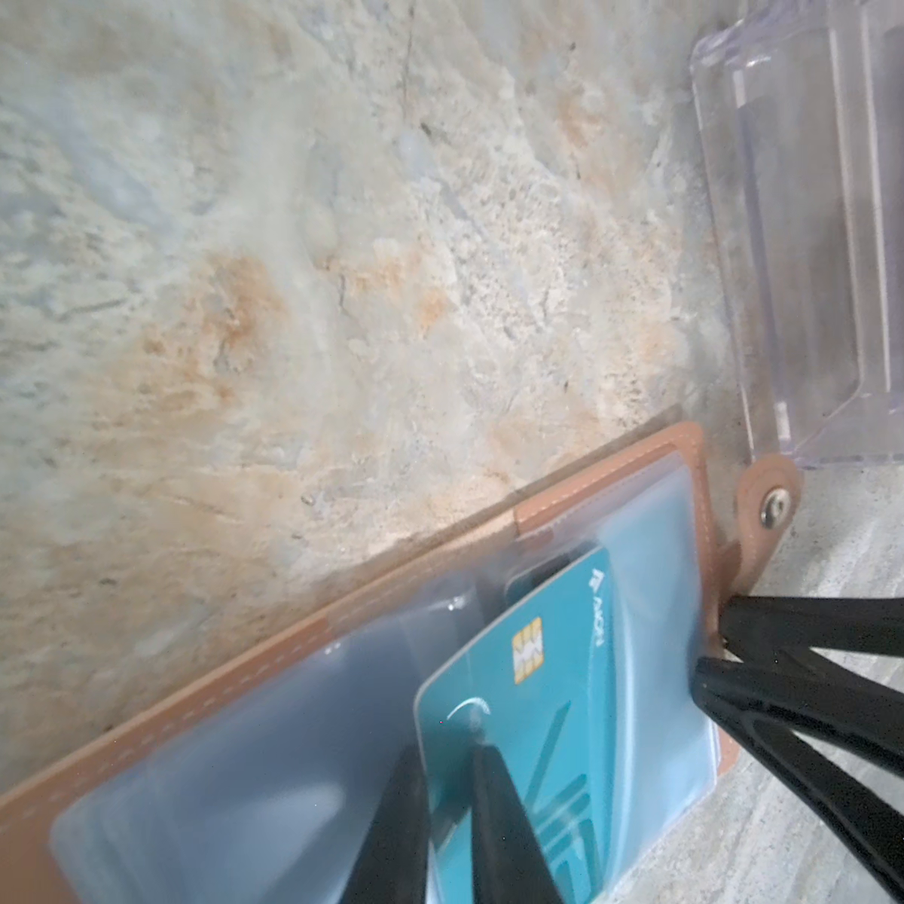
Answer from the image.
need to line up on the teal credit card @ (523, 691), how much each way
Answer in m. Tell me briefly.
0.016 m to the right and 0.002 m up should do it.
What forward advance puts the fingertips level with the teal credit card @ (523, 691) in m? Tell me briefly.
0.013 m from the fingertips.
